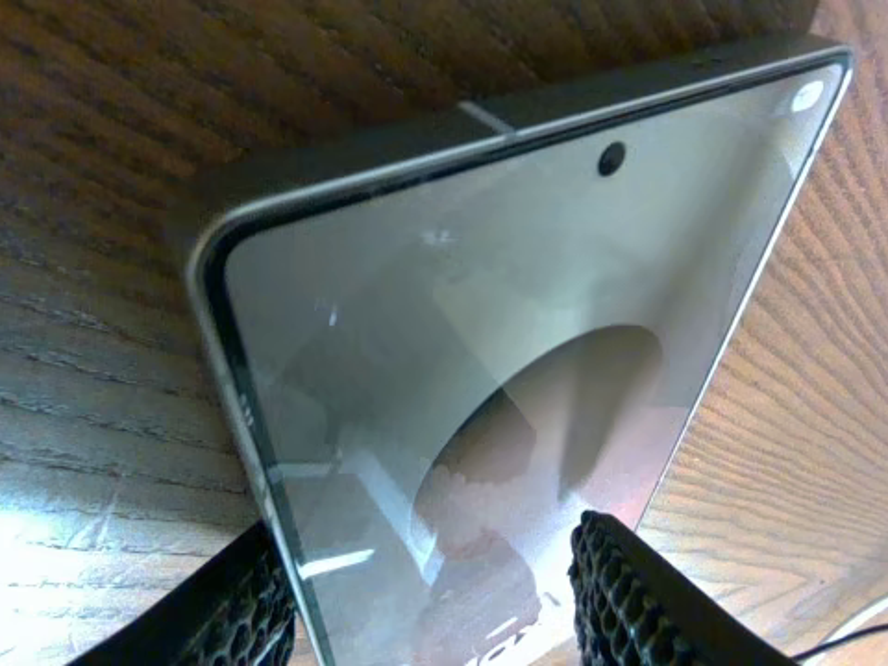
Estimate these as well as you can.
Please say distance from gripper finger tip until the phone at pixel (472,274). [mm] 50mm
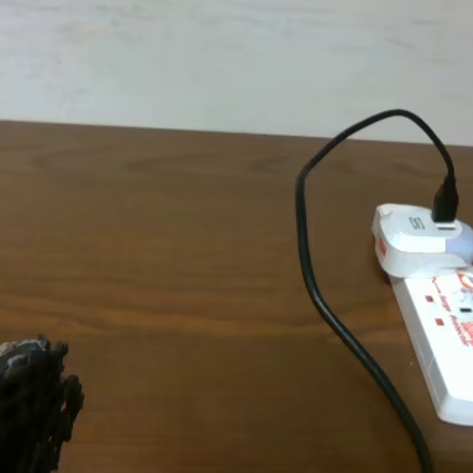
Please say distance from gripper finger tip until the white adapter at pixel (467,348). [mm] 234mm
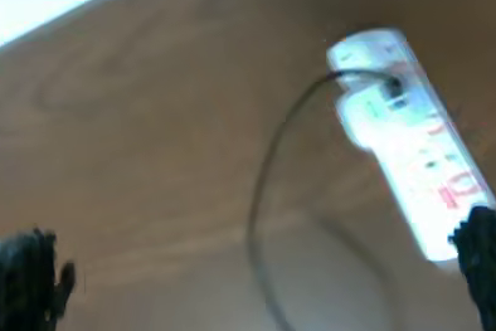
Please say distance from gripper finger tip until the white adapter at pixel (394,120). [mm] 268mm
